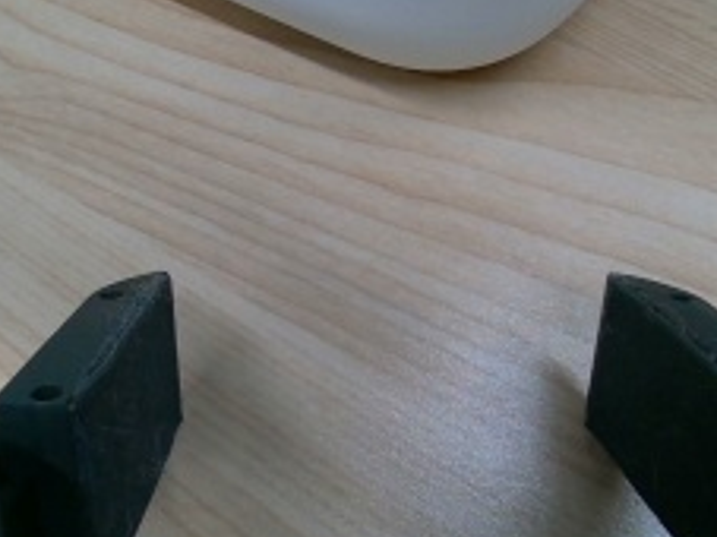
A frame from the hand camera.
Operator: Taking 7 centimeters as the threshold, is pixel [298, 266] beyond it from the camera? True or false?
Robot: True
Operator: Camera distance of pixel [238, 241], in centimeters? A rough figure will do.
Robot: Approximately 12 centimeters
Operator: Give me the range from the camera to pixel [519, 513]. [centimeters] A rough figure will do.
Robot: Approximately 10 centimeters
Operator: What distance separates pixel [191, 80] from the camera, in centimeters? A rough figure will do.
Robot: Approximately 14 centimeters
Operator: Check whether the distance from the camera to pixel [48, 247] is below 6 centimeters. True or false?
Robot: False
